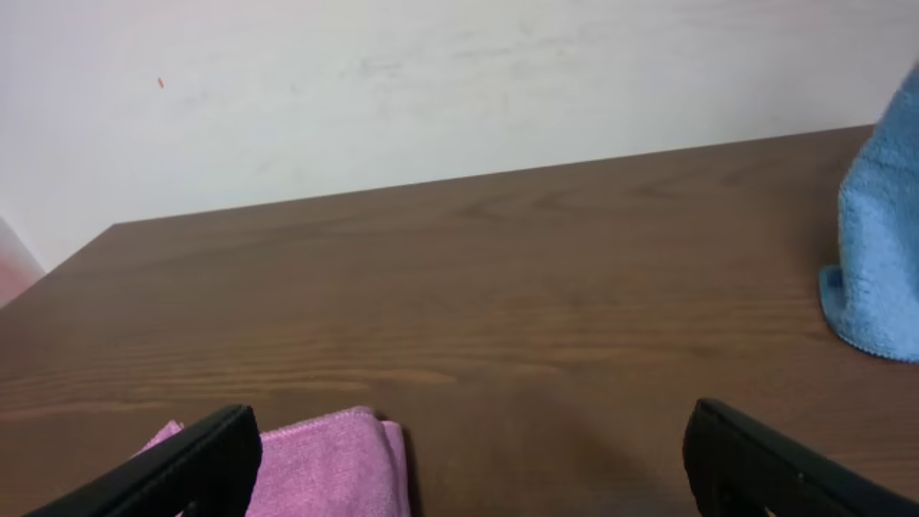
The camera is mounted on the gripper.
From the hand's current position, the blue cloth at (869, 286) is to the right.
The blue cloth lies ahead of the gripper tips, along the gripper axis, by one hundred eighty-five millimetres.
